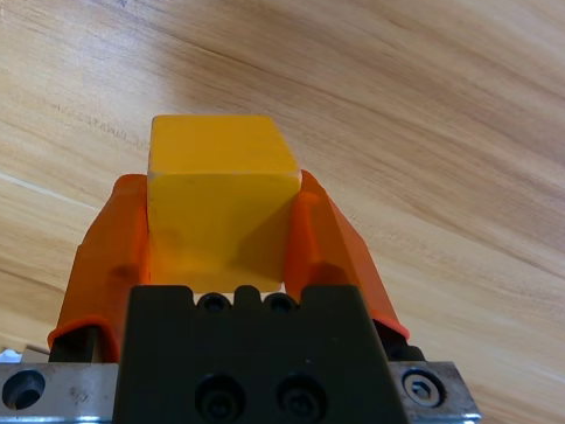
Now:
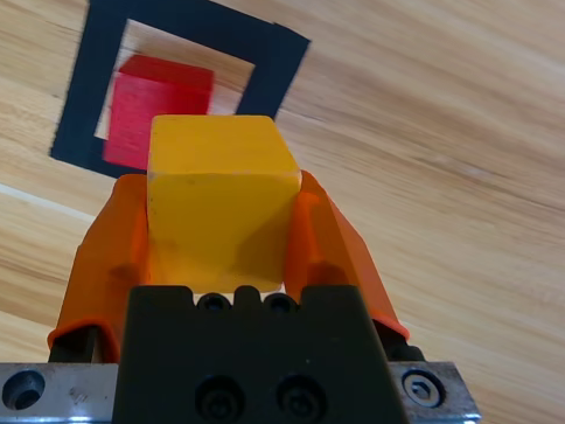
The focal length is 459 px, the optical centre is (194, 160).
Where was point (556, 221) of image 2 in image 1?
[235, 75]
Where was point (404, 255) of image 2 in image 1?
[66, 116]
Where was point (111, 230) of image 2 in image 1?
on the gripper
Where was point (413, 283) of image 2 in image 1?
[87, 155]
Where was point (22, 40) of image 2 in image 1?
out of view
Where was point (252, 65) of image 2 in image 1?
out of view
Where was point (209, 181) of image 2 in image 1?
moved
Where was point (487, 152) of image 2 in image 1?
out of view
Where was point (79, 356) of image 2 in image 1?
on the gripper
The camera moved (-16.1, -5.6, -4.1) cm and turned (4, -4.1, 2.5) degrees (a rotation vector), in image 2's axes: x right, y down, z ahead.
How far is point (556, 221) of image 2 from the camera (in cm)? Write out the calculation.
Same point in image 1: (235, 75)
Lens distortion: small
Without the rotation = (235, 75) rotated by (-4, 4.1, -2.5) degrees = (265, 105)
Disparity in x = 265 − 556 = -291 px
Pixels from centre = 265 − 194 = 71 px
Depth = (focal length × move right − pixels from centre × move ahead) ÷ disparity = (459 × (-16.1) − 71 × (-4.1)) ÷ (-291) = (-7389.9 − (-291.1)) ÷ (-291) = -7098.8 ÷ (-291) = 24.4 cm
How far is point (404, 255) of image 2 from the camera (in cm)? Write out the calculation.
Same point in image 1: (66, 116)
Lens distortion: small
Without the rotation = (66, 116) rotated by (-4, 4.1, -2.5) degrees = (100, 153)
Disparity in x = 100 − 404 = -304 px
Pixels from centre = 100 − 194 = -94 px
Depth = (focal length × move right − pixels from centre × move ahead) ÷ disparity = (459 × (-16.1) − (-94) × (-4.1)) ÷ (-304) = (-7389.9 − 385.4) ÷ (-304) = -7775.3 ÷ (-304) = 25.6 cm
